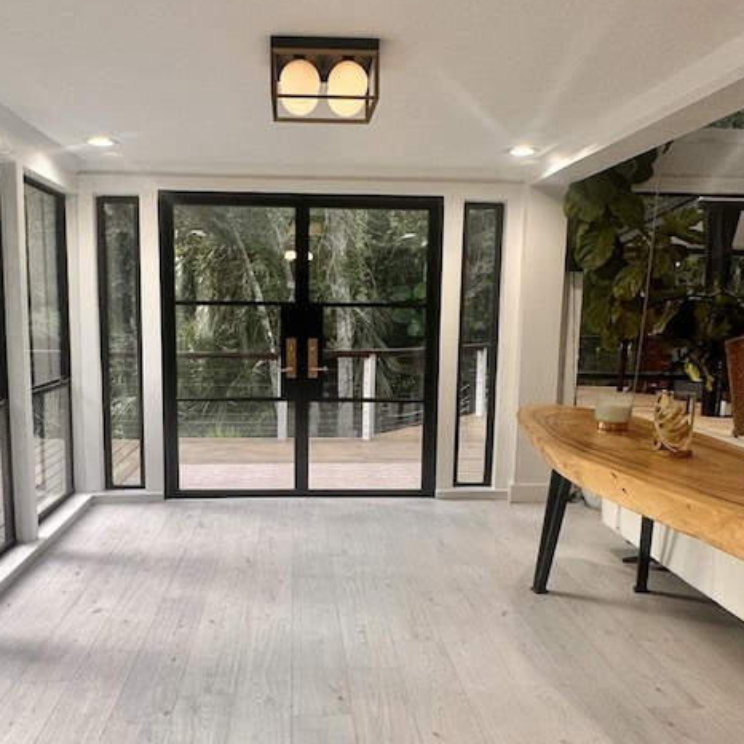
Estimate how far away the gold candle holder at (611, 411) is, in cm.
324.2
